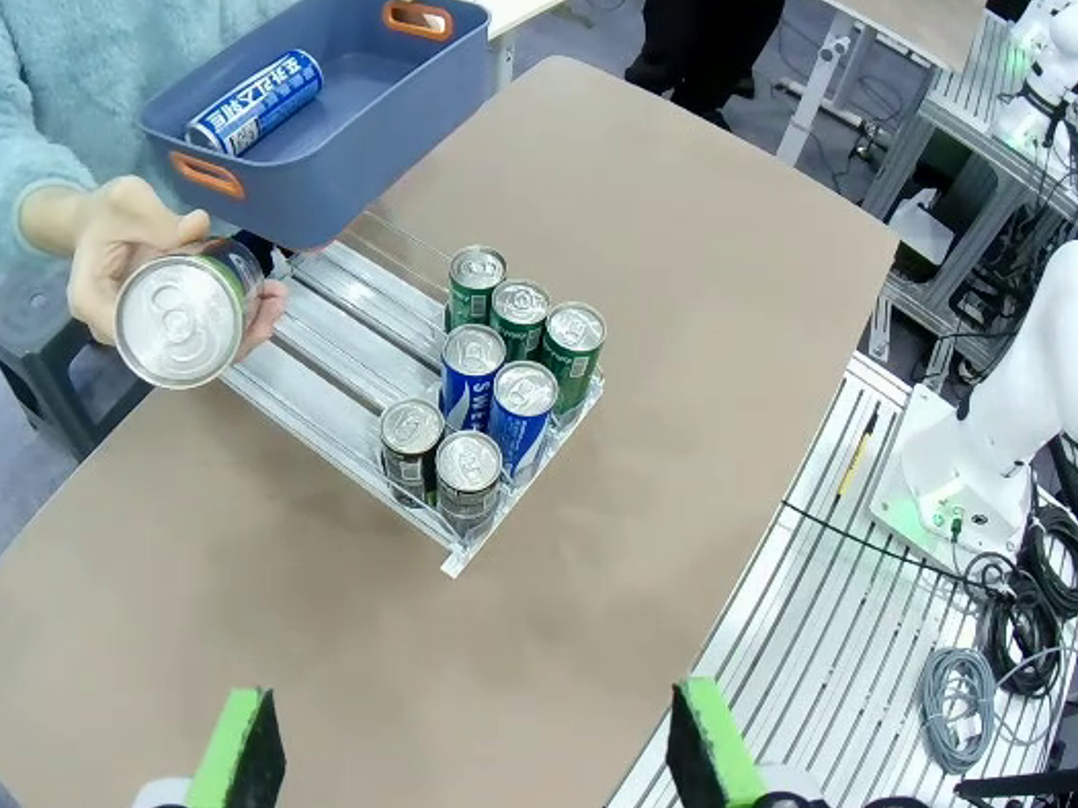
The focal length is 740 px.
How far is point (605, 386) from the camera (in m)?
0.757
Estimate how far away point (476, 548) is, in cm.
67.0
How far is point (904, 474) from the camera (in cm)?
86.6
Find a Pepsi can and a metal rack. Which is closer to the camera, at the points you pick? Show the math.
Pepsi can: pixel (525, 390), depth ≈ 58.4 cm
Metal rack: pixel (357, 343), depth ≈ 75.8 cm
Depths: 58.4 < 75.8
Closer to the camera: Pepsi can
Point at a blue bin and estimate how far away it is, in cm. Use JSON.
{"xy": [380, 117], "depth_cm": 50.5}
